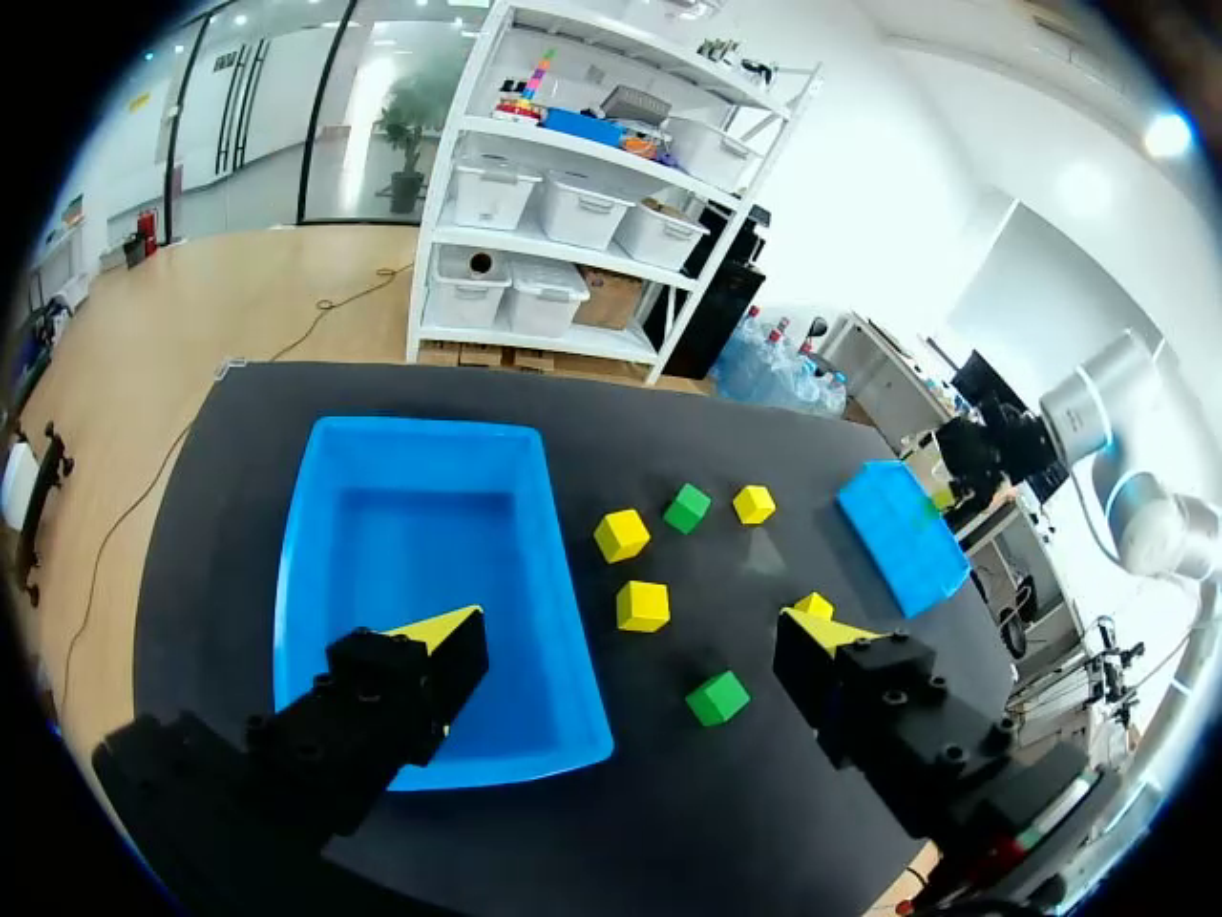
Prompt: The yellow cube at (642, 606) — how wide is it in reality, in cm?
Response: 3.7

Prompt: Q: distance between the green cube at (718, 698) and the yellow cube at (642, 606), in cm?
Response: 8.9

